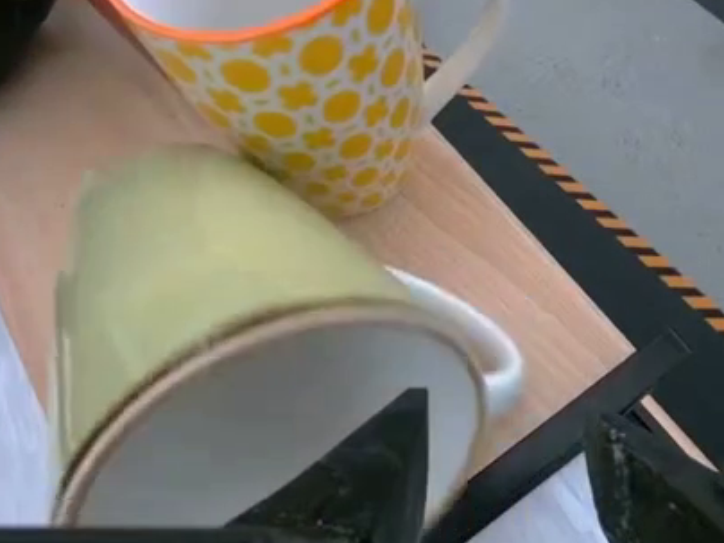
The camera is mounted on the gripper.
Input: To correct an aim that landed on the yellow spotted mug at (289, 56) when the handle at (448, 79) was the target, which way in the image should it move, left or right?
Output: right
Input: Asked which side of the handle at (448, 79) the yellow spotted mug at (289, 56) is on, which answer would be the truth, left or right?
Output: left
